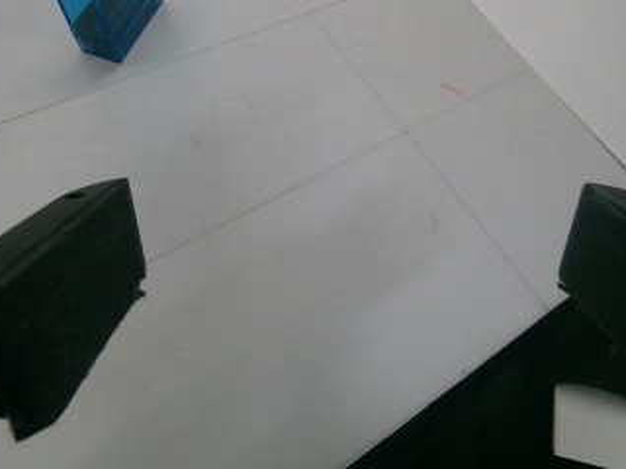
How far is the point at (542, 325) from where the picture was taken? Report lengths in m.
0.201 m
Is the point at (161, 159) nearer to the camera than the point at (239, 399), or the other way round?
the point at (239, 399)
Which is farther away in this picture, the point at (550, 34) or the point at (274, 120)?
the point at (550, 34)
what depth is the point at (161, 282) at
Report lengths in m.
0.170 m
Is it more than 0.1 m from the camera to the point at (157, 55)? (Y/N)
Y
distance from the point at (161, 282) to the point at (274, 120)? Report lengths in m.
0.093 m
